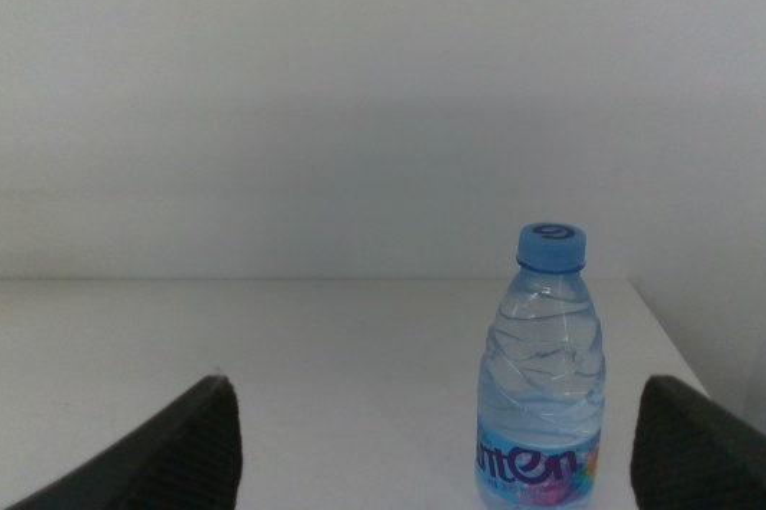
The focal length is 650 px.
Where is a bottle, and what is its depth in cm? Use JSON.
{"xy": [542, 361], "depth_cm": 30.6}
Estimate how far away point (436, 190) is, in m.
0.613
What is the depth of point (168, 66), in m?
0.575
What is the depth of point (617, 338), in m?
0.544
